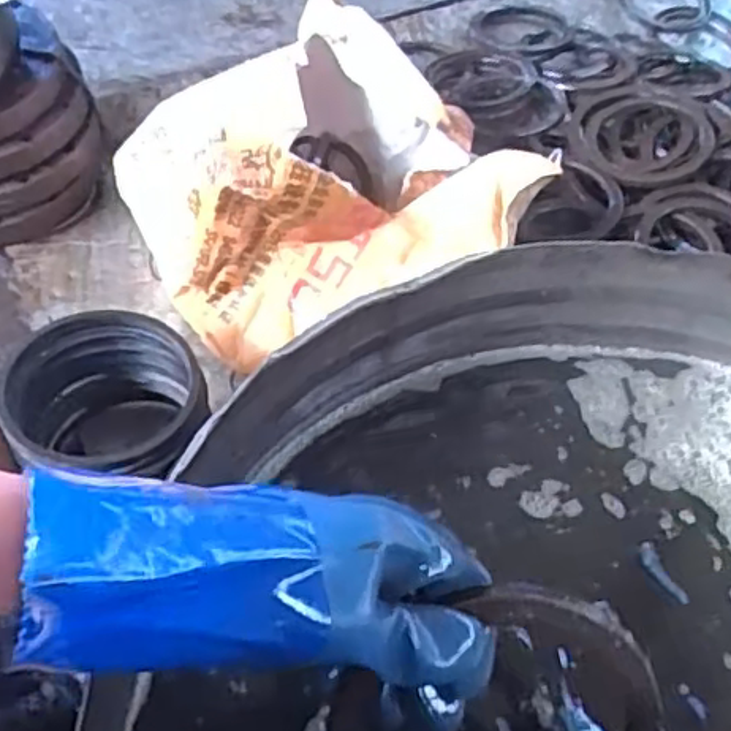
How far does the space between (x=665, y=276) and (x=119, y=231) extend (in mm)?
645

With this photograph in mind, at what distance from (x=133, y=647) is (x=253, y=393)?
16.4cm

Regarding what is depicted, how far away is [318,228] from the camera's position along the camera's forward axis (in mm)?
792

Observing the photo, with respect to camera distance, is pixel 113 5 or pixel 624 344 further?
pixel 113 5

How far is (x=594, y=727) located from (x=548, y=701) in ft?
0.08

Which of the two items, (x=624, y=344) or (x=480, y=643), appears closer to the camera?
(x=480, y=643)

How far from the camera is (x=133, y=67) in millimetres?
1159

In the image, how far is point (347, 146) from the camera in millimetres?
975

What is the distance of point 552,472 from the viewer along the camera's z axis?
0.53 m

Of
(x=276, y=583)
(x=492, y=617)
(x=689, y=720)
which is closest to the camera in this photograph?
(x=276, y=583)

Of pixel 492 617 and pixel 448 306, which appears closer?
pixel 492 617

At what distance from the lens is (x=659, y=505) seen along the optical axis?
1.722 feet

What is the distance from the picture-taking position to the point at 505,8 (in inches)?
45.34

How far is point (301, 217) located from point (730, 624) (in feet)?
1.53

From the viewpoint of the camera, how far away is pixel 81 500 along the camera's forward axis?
1.010 feet

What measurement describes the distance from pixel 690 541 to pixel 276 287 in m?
0.46

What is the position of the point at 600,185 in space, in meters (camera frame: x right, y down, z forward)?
(0.254, -0.194, 0.944)

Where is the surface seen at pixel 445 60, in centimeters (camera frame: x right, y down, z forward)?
(9.9, -37.7, 109.0)

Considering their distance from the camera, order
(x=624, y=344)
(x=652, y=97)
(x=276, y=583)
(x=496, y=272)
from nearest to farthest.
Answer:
(x=276, y=583) < (x=496, y=272) < (x=624, y=344) < (x=652, y=97)

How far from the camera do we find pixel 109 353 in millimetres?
778

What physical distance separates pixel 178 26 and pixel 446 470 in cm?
91.0

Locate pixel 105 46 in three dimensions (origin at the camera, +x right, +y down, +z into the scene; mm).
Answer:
(-342, -419, 1173)

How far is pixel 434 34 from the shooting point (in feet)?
3.74
